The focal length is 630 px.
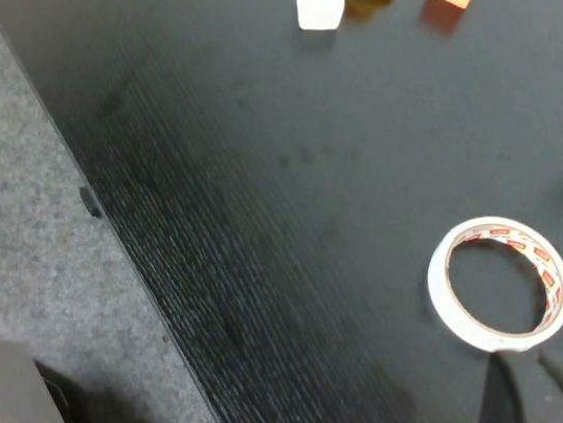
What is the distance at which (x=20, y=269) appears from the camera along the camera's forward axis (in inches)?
48.25

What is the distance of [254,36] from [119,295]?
82.6 cm

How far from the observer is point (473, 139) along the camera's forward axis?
1.632 feet

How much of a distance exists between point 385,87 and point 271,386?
10.08 inches

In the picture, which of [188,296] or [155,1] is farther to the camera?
[155,1]

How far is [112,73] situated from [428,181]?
0.823 feet

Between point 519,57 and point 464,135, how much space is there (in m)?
0.104

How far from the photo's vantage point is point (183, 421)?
1.141 metres

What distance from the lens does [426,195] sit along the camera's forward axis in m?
0.468

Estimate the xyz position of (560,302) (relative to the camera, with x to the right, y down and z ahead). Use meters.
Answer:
(0.185, 0.060, 0.426)

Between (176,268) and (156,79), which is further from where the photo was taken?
(156,79)

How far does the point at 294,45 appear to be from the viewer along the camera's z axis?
1.694ft

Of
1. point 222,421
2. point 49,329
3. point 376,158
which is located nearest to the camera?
point 222,421

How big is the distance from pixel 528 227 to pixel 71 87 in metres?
0.351

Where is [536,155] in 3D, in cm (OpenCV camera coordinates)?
(19.8, -4.4, 49.9)

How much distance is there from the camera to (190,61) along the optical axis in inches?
19.49

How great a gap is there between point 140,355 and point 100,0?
81.0 cm

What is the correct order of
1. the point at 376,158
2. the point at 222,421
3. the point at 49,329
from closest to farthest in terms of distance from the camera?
the point at 222,421, the point at 376,158, the point at 49,329

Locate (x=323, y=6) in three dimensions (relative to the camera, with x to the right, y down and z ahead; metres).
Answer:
(0.035, -0.168, 0.523)

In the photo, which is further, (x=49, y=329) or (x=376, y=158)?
(x=49, y=329)

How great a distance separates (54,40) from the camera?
1.600 feet

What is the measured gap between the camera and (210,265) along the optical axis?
1.380 ft

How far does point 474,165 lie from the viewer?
486 millimetres
